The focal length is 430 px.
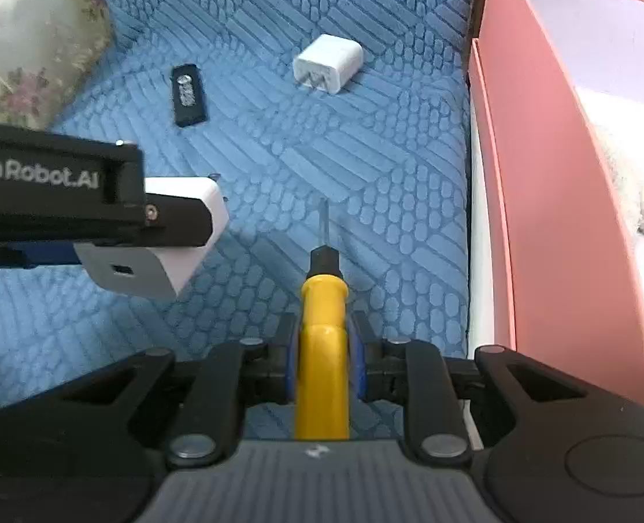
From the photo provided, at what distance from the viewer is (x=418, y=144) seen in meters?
0.289

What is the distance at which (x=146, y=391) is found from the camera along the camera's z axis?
0.072m

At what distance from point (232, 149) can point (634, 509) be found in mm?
302

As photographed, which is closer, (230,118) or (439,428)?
(439,428)

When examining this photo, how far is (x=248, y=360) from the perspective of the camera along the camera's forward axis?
94mm

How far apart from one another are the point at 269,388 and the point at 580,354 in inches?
3.87

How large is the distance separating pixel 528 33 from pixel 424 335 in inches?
6.63

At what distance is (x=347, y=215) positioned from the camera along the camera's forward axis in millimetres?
258

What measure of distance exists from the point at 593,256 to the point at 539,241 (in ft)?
0.161

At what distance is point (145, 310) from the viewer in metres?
0.229

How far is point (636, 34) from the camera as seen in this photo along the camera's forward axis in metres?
0.233

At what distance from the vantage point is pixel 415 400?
2.85 inches

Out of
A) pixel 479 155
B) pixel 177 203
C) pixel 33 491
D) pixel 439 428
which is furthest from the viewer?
pixel 479 155

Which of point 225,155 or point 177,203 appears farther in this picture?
point 225,155

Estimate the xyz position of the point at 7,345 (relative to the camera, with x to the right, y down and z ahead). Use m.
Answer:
(-0.200, 0.058, 0.214)

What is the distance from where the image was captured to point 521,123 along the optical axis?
19.5 cm

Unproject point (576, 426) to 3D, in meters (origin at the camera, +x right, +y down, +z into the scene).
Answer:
(0.041, 0.028, 0.057)

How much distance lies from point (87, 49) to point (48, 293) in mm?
277

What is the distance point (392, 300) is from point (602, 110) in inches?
9.70

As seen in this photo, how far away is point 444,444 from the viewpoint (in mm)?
59

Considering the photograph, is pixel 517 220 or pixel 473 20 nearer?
pixel 517 220

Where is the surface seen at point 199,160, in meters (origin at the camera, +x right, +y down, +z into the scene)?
(-0.089, -0.072, 0.293)

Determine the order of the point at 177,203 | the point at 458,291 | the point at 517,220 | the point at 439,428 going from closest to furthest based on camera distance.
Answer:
the point at 439,428
the point at 177,203
the point at 517,220
the point at 458,291
